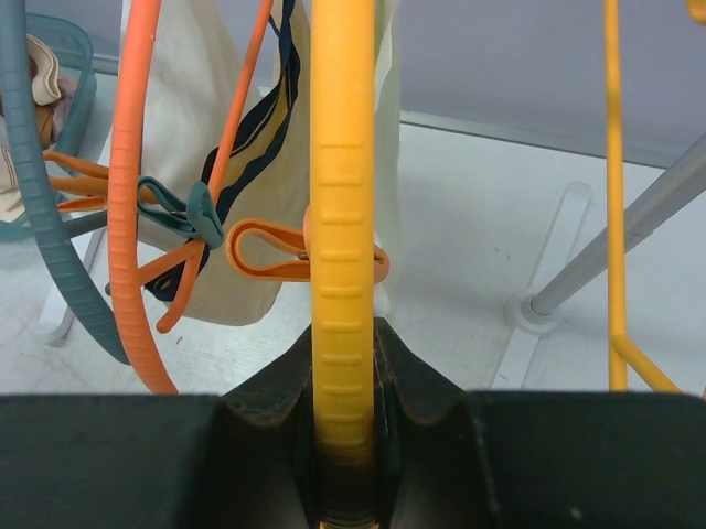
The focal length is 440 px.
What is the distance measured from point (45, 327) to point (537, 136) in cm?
70.0

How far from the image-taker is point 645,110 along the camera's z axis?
0.54 meters

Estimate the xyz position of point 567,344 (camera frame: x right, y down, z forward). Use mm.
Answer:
(257, 97, 513)

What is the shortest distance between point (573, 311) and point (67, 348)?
2.072 feet

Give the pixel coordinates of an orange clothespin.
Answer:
(270,251)

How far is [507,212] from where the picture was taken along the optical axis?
1.895 ft

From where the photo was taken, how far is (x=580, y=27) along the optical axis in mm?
460

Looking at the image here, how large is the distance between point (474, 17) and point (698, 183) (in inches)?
13.48

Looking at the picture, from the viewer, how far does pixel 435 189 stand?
1.954 feet

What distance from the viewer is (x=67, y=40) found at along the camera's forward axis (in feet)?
2.11

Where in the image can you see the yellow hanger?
[342,198]

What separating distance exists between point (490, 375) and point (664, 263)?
0.882 feet

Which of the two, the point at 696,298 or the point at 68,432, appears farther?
the point at 696,298

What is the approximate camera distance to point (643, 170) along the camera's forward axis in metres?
0.59

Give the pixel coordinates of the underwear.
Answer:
(193, 143)

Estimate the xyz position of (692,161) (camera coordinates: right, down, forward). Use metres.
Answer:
(0.181, -0.054, 0.228)

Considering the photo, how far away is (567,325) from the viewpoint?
521 mm

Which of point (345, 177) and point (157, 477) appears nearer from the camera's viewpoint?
point (157, 477)

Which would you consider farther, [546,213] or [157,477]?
[546,213]

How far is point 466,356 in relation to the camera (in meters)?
0.52
